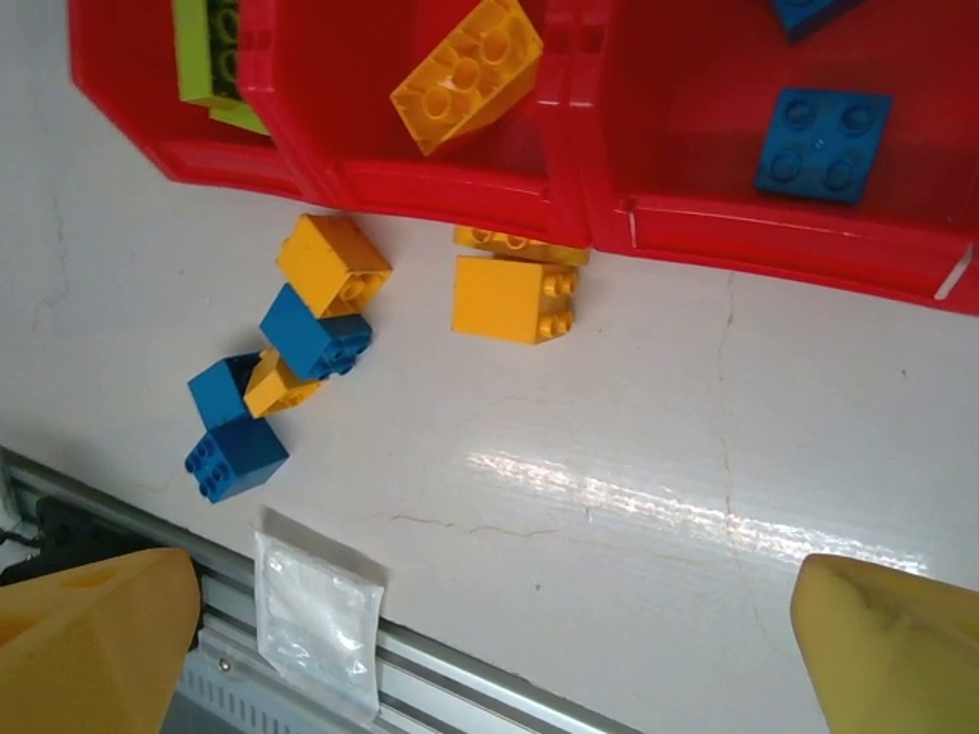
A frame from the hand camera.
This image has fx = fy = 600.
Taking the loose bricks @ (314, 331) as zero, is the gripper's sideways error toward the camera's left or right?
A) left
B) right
B
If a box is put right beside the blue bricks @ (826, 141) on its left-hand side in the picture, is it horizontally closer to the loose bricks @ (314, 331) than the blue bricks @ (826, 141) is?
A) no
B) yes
B
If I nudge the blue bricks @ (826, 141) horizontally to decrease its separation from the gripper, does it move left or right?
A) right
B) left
B
